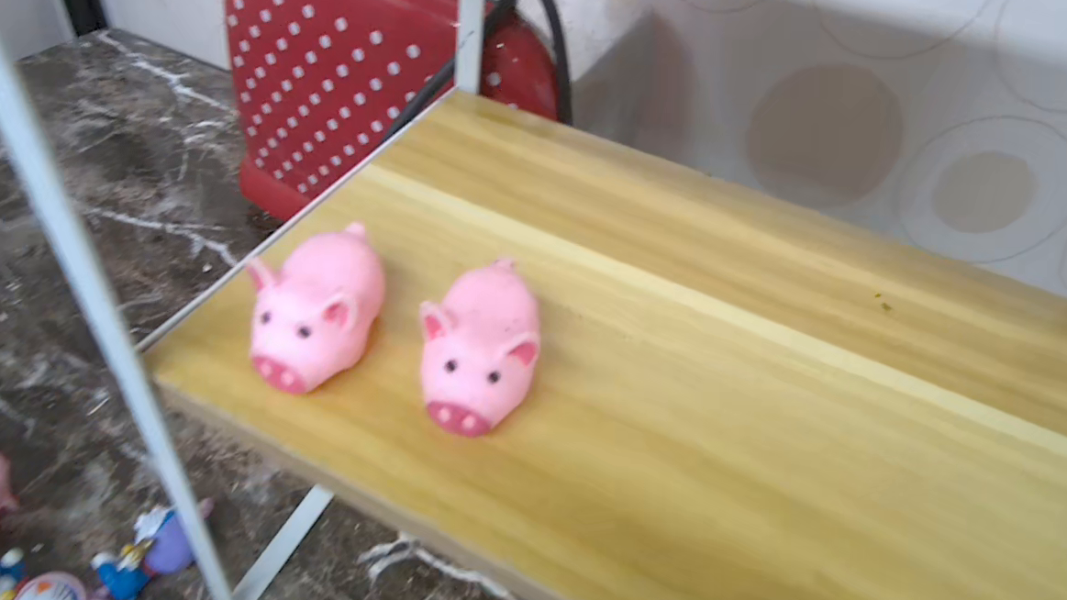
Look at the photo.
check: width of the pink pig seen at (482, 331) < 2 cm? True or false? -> False
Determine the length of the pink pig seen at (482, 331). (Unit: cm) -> 4.4 cm
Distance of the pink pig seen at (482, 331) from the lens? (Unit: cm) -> 16.2 cm
